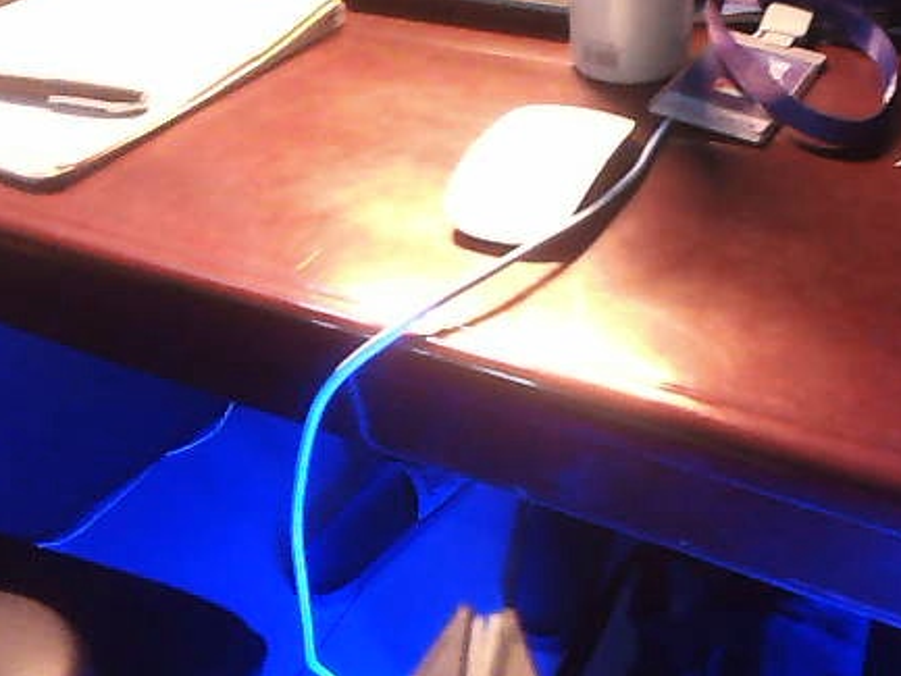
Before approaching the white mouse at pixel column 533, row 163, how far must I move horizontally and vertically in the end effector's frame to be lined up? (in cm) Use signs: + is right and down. (-1, 8)
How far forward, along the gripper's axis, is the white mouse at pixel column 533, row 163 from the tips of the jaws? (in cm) 31
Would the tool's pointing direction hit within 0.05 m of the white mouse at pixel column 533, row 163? no
